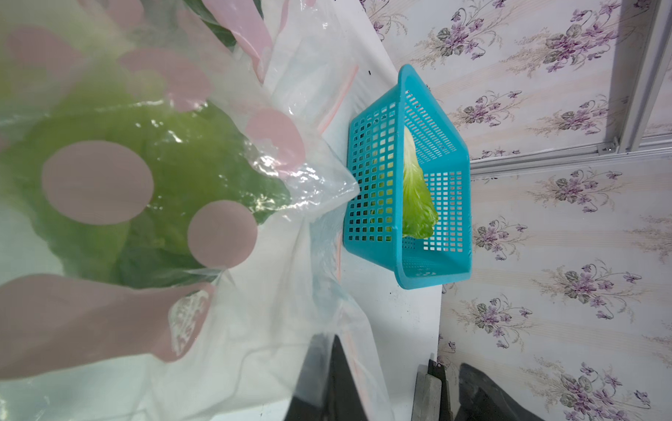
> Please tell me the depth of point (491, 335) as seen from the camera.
68.0 centimeters
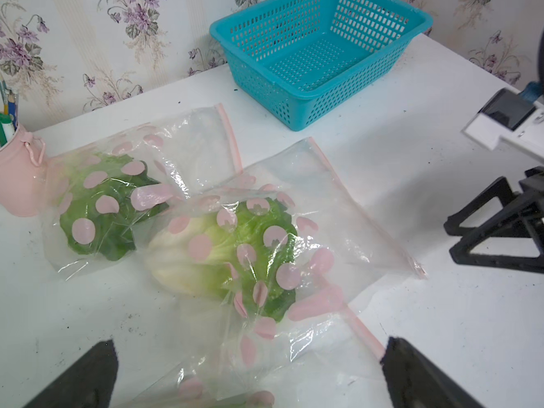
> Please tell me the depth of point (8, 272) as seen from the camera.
34.9 centimeters
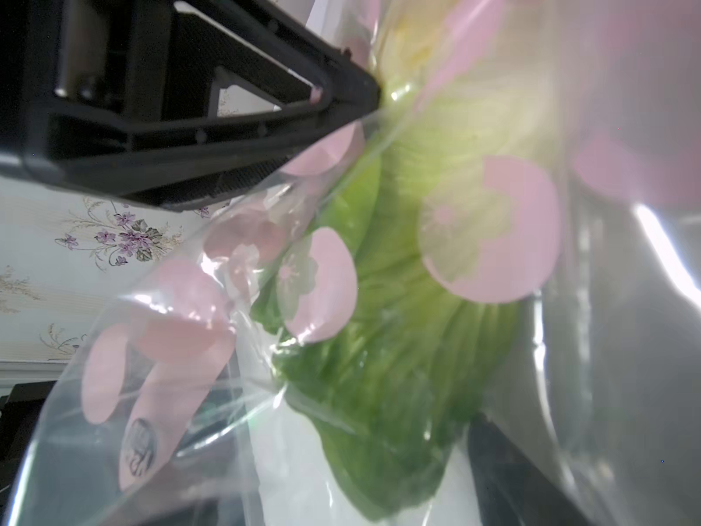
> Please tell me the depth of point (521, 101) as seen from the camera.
7.2 centimeters
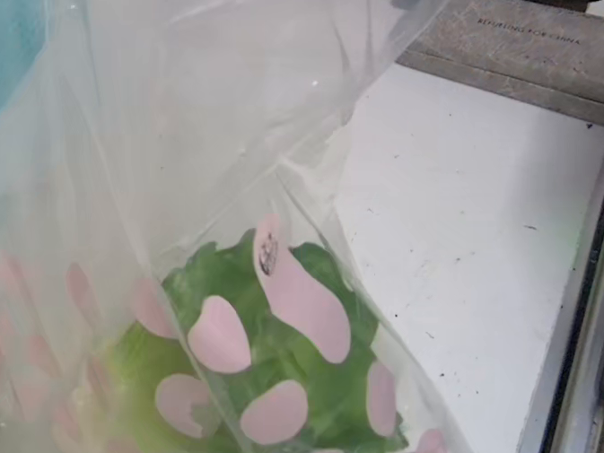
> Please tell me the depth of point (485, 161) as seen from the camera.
51.4 centimeters
